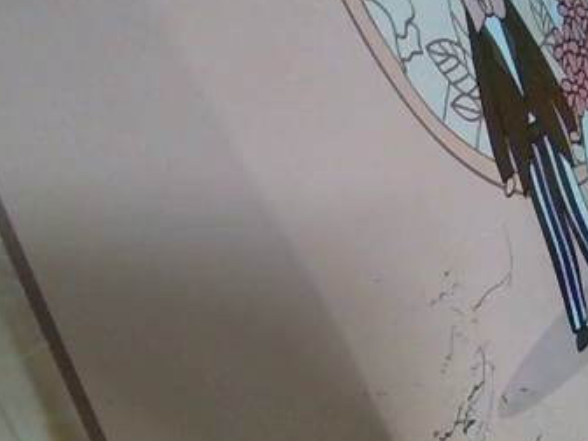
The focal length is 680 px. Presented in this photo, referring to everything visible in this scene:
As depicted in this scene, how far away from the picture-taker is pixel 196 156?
89mm

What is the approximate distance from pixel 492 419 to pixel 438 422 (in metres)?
0.014

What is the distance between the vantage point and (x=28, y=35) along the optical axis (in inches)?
3.05

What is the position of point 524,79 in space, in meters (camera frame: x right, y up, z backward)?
(0.046, 0.028, -0.146)

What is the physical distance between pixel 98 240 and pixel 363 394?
0.045 meters

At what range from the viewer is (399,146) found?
11.6cm

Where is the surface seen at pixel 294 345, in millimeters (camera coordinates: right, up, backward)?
(0, -17, -92)

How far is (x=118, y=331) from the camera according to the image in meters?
0.076

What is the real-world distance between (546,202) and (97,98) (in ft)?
0.314

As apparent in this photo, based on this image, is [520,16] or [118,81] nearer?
[118,81]

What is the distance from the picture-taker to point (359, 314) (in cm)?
10.2

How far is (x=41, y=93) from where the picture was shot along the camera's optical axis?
0.252 ft

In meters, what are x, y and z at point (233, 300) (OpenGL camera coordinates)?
(-0.008, -0.010, -0.087)

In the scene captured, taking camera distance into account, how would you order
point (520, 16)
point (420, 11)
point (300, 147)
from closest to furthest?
point (300, 147) < point (420, 11) < point (520, 16)

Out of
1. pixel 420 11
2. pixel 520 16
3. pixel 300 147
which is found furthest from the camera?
pixel 520 16

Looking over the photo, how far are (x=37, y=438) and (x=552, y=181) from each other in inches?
4.39

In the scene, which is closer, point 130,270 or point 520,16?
point 130,270

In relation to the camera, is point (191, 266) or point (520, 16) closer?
point (191, 266)

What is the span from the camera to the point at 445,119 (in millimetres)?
125

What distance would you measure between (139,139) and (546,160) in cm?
9.3

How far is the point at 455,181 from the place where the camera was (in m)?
0.123

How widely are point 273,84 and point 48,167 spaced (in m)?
0.038

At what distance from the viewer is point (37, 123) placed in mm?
76
